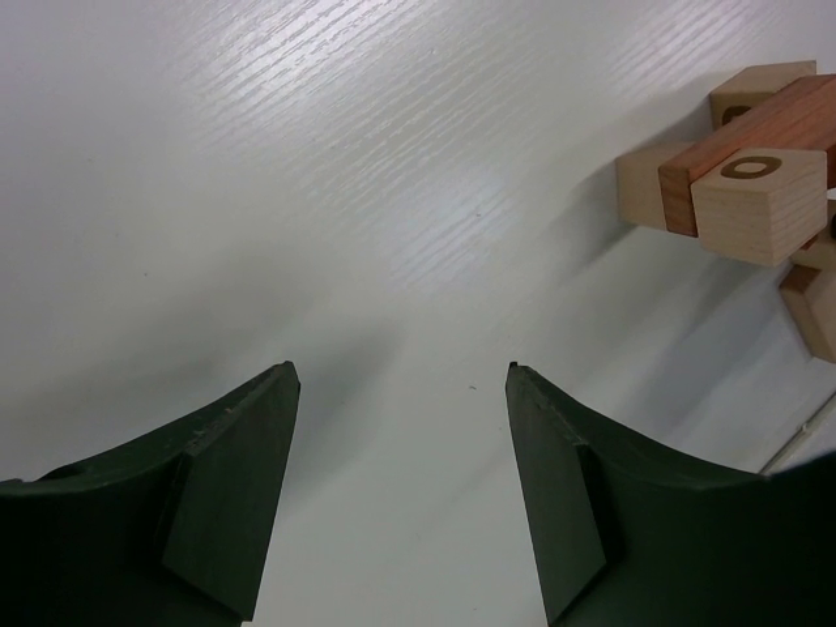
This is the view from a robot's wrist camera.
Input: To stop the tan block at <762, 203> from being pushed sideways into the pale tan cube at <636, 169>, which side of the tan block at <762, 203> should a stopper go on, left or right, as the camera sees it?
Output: Left.
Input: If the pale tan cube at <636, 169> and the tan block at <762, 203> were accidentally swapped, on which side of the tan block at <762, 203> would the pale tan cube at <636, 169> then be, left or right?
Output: Right.
